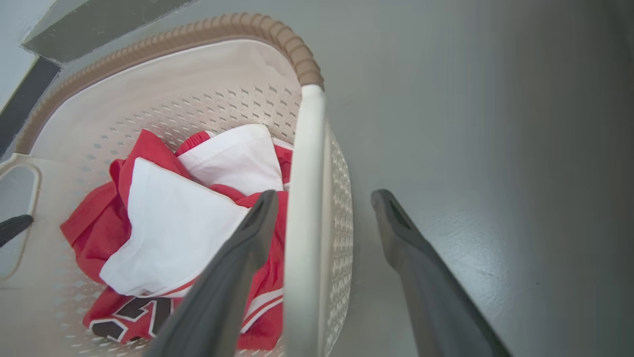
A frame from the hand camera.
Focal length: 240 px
> What's the camera's distance to pixel (128, 78)?
A. 9.9 cm B. 5.7 cm C. 17.0 cm
C. 17.0 cm
> camera to pixel (111, 82) distance pls
A. 2.3 cm B. 4.5 cm C. 8.8 cm D. 17.3 cm
D. 17.3 cm
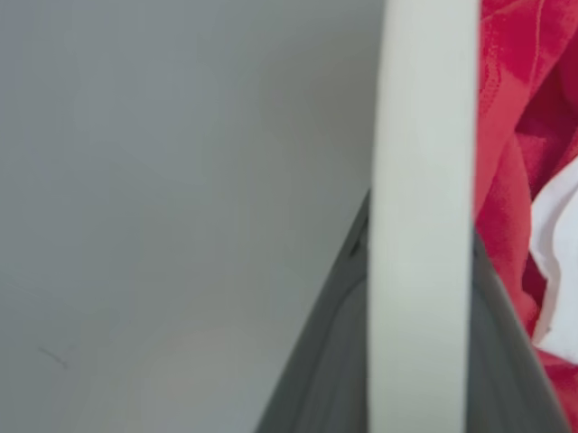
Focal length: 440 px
> What's the camera's distance to pixel (311, 136)?
A. 64.6 cm B. 19.9 cm C. 35.9 cm
B. 19.9 cm
> camera to pixel (219, 3) distance pls
A. 45.4 cm B. 20.0 cm C. 30.1 cm
B. 20.0 cm
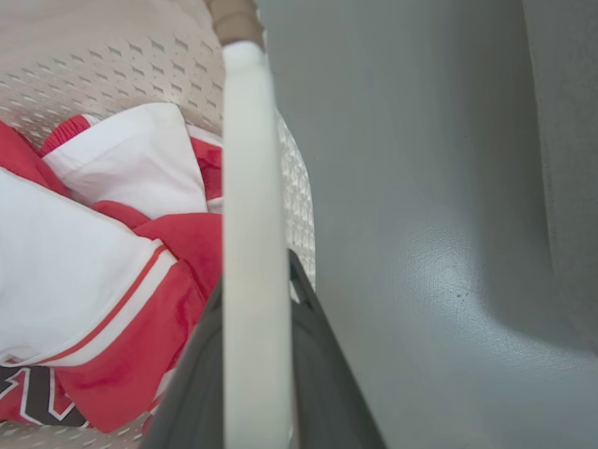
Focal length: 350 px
> What's the camera's distance to pixel (182, 225)?
A. 10.3 cm B. 6.0 cm C. 17.6 cm
C. 17.6 cm
> camera to pixel (74, 353) distance pls
A. 16.3 cm B. 31.4 cm
A. 16.3 cm
